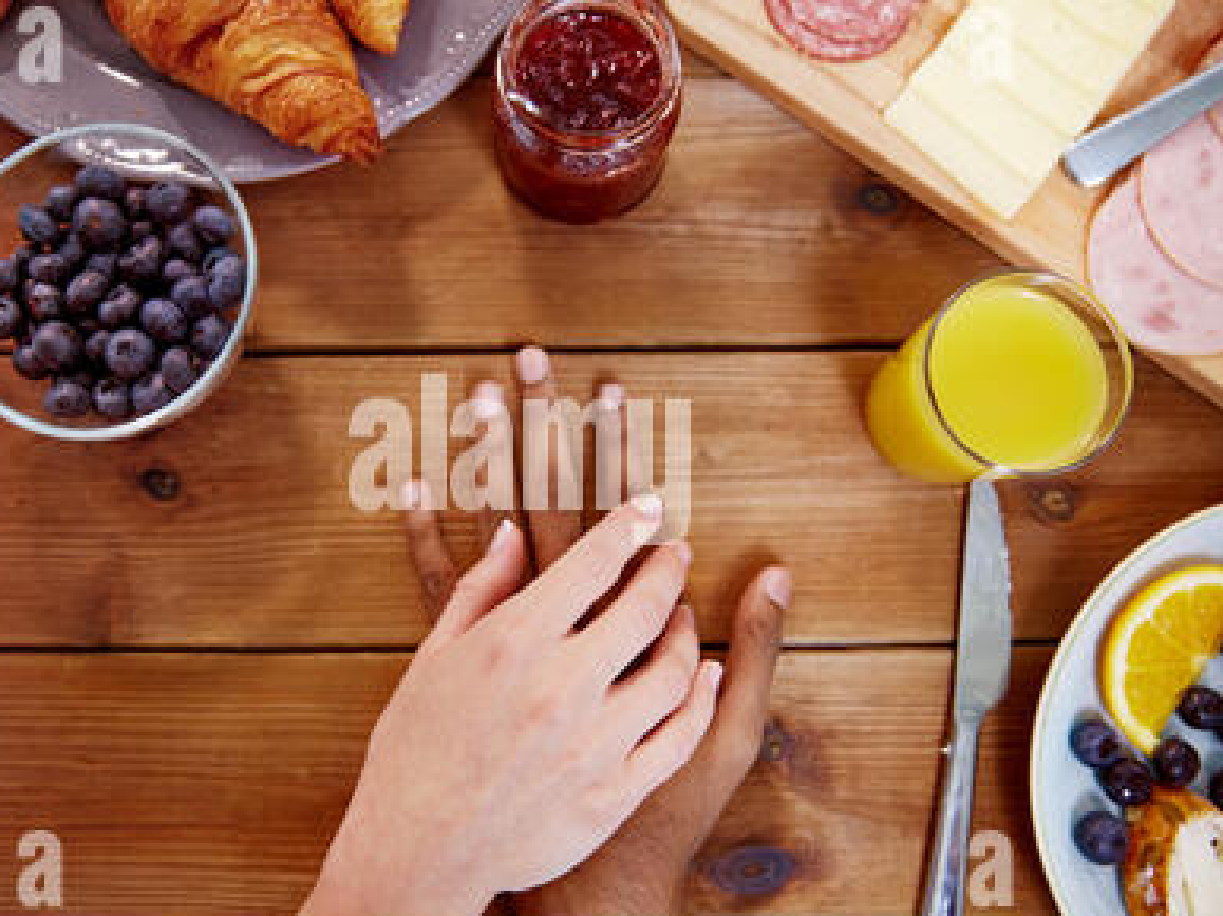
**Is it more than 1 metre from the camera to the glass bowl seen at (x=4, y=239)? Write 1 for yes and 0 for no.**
0

